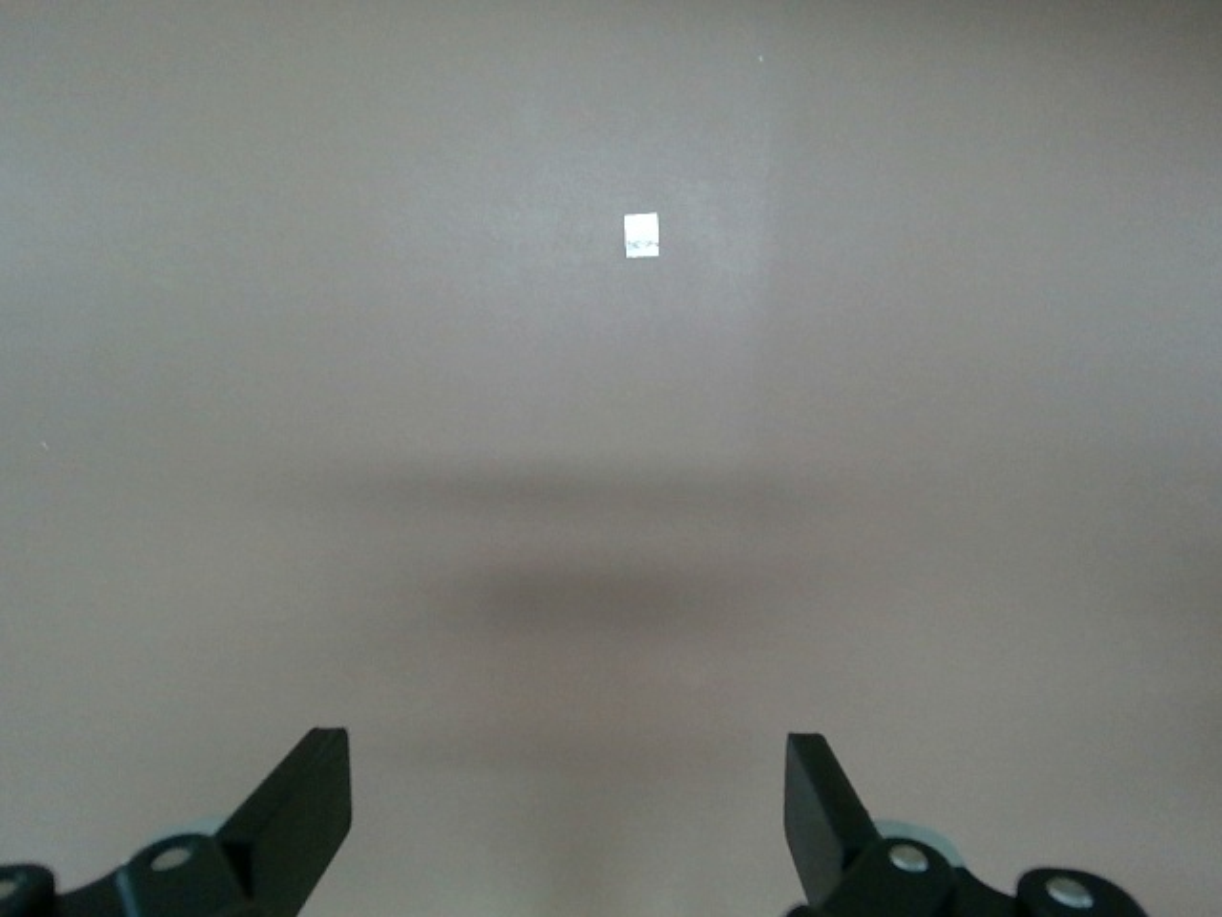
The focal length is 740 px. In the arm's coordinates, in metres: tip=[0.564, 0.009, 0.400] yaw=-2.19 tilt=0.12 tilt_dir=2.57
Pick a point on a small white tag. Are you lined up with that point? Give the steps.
Small white tag: pixel (638, 224)
Going straight down, the gripper lands at: (600, 439)
Gap right in the picture ≈ 0.031 m
Gap up in the picture ≈ 0.155 m
Picture right, in the arm's axes = (cos(yaw), sin(yaw)) = (cos(-2.19), sin(-2.19)) = (-0.580, -0.814)
Picture up, in the arm's axes = (-sin(yaw), cos(yaw)) = (0.814, -0.580)
Move = gap right * picture right + gap up * picture up = 0.031 * (-0.580, -0.814) + 0.155 * (0.814, -0.580) = (0.108, -0.115) m
New position = tip + move = (0.564, 0.009) + (0.108, -0.115) = (0.672, -0.106) m
Distance to move = sqrt(0.108^2 + (-0.115)^2) = 0.158 m
Lined up (within 0.02 m)? 0.158 >= 0.02, so no
